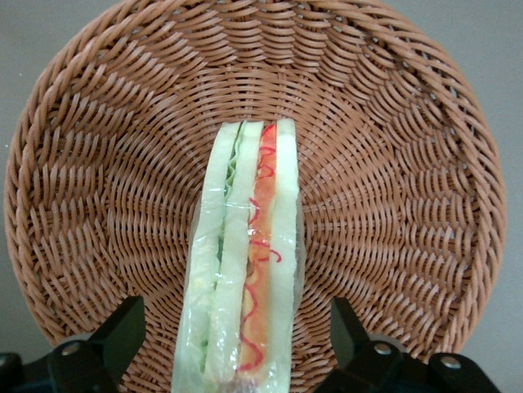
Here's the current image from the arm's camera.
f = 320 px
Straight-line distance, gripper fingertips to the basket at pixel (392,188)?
13.0 centimeters.
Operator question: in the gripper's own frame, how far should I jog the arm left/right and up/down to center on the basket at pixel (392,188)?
10.2 centimeters to the right / 5.1 centimeters up.
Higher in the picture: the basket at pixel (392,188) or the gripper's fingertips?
The basket at pixel (392,188).
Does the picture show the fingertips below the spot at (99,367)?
No.
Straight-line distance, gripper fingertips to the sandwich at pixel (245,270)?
2.9 centimeters.
